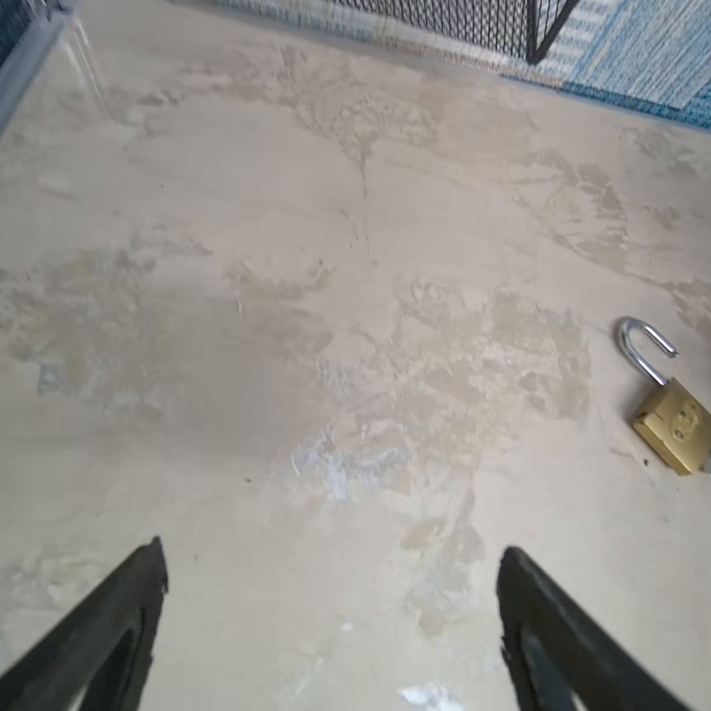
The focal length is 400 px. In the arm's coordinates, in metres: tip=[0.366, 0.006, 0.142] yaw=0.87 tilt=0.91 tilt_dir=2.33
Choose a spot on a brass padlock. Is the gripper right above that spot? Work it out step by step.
Brass padlock: at (671, 420)
Going straight down, the gripper lands at: (291, 557)
Offset right in the image ~ 0.236 m
Offset up in the image ~ 0.071 m
Image right, in the arm's axes = (cos(yaw), sin(yaw)) = (cos(0.87), sin(0.87)) = (0.645, 0.764)
Image up, in the arm's axes = (-sin(yaw), cos(yaw)) = (-0.764, 0.645)
Move = offset right * image right + offset up * image up = 0.236 * (0.645, 0.764) + 0.071 * (-0.764, 0.645) = (0.098, 0.226) m
Target = tip + move = (0.366, 0.006) + (0.098, 0.226) = (0.464, 0.232) m
Length of the move = sqrt(0.098**2 + 0.226**2) = 0.246 m
Lined up (within 0.02 m)? 0.246 >= 0.02, so no
